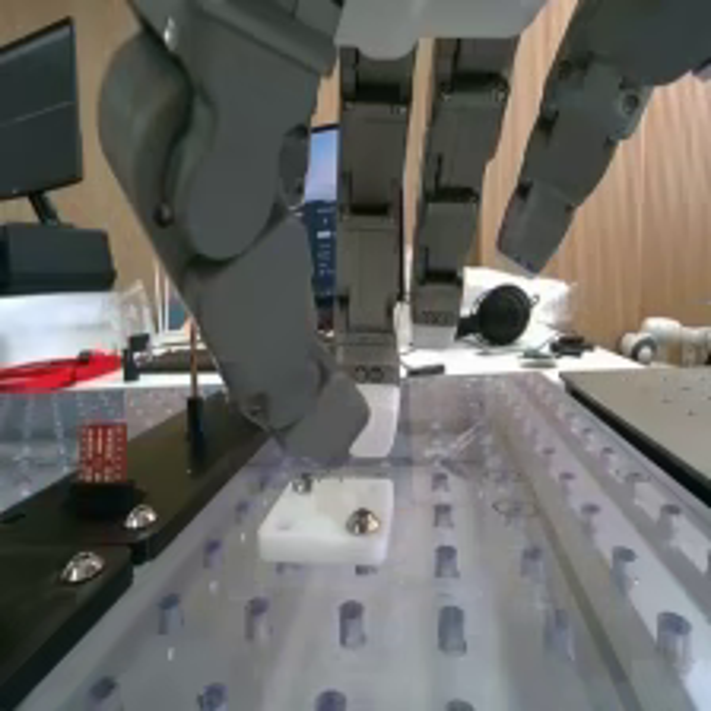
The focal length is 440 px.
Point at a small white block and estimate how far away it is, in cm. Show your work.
Pixel: (306, 528)
Edge pixels: (265, 522), (392, 522)
Span in the image = 392 - 265 = 127 px
Real span ≈ 4.0 cm
Depth = focal length * real span / span in the image = 440 * 4.0 / 127 = 13.9 cm
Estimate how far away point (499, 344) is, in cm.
90.8
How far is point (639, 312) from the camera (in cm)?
234.5
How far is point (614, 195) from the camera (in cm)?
229.6
